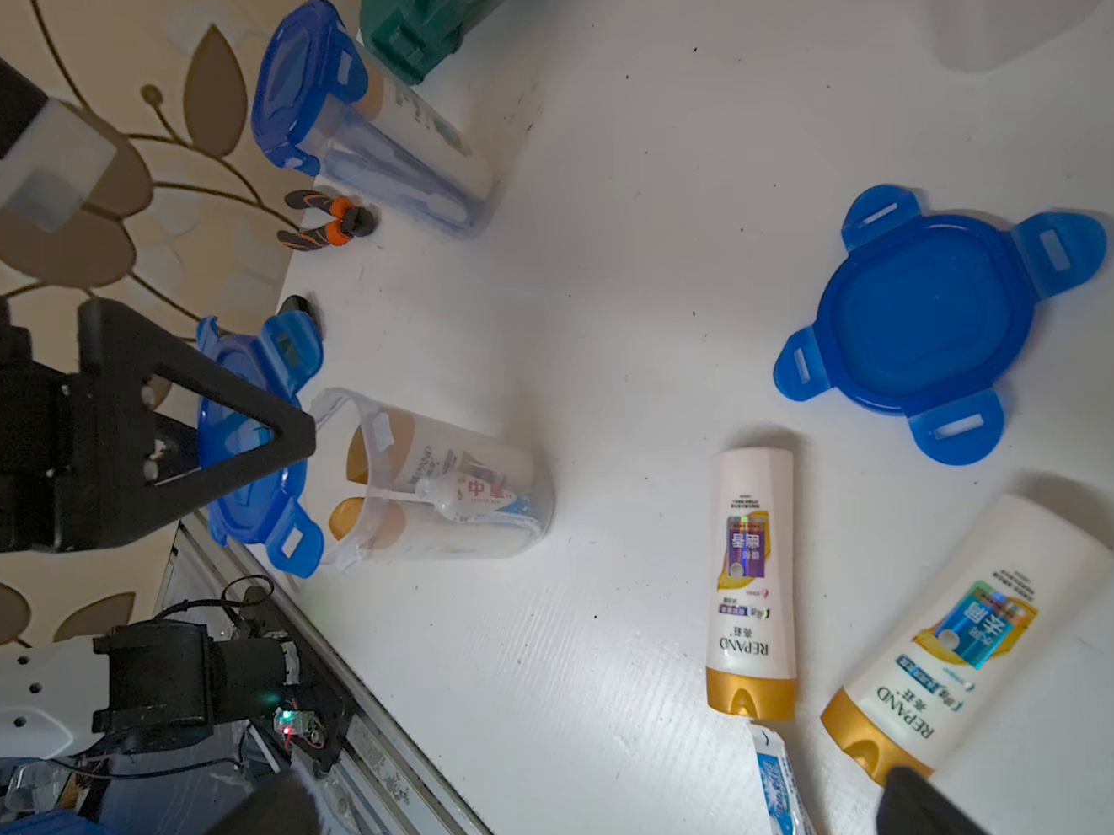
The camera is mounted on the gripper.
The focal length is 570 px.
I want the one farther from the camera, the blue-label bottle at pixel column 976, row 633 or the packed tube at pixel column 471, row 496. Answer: The packed tube
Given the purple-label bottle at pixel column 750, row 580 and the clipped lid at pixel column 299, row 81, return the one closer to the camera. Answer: The purple-label bottle
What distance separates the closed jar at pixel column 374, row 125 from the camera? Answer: 35.5 cm
